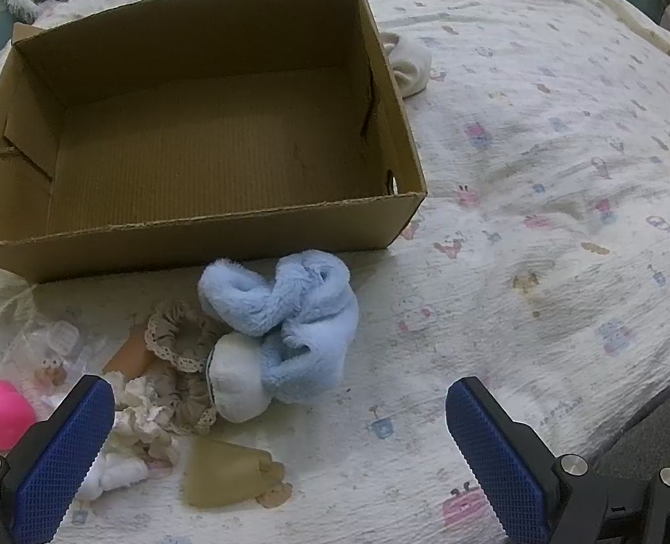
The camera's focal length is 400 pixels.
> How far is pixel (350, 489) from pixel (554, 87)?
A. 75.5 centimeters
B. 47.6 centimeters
B.
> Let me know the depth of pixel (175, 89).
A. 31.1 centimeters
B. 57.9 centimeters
A.
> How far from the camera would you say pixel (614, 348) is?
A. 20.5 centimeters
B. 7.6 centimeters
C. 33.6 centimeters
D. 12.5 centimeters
A.
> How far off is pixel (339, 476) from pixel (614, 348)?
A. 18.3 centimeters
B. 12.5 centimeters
A.
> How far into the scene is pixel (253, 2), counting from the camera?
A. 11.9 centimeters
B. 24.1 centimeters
B.
